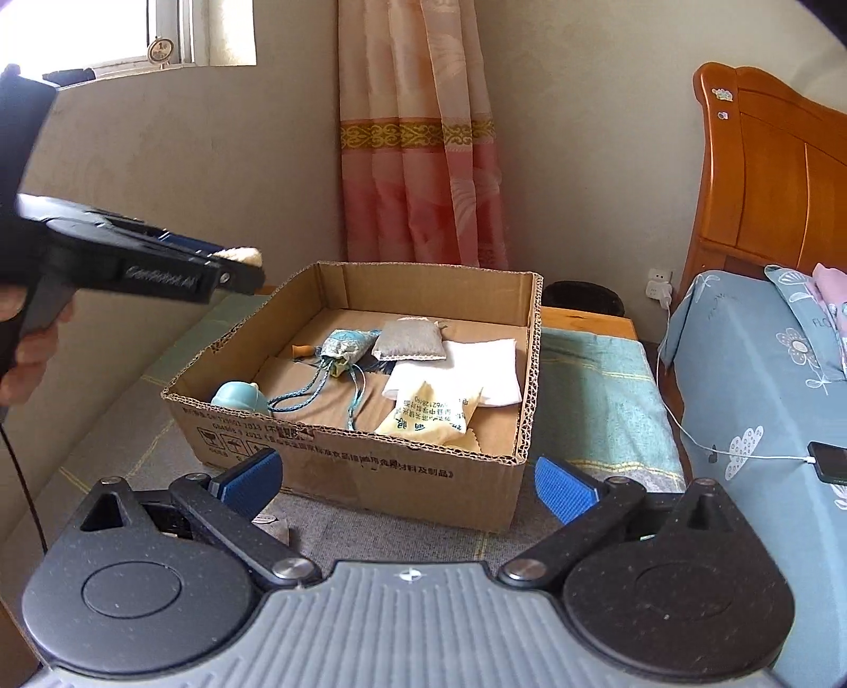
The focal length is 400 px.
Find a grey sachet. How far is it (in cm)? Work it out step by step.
Location: (411, 342)
Opposite edges: (377, 339), (442, 339)
Apparent size = 442 - 377 = 65 px
Actual size ~ 6.0 cm
Distance from the camera = focal length * actual size / apparent size = 400 * 6.0 / 65 = 36.9 cm
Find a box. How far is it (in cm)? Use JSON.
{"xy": [371, 477], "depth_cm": 22.3}
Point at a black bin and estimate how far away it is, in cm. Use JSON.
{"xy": [583, 299], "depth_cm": 114.4}
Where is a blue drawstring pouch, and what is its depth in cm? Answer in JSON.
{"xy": [344, 344], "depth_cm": 34.6}
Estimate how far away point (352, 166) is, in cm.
77.7
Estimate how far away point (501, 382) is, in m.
0.300
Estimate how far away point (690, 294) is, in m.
0.868
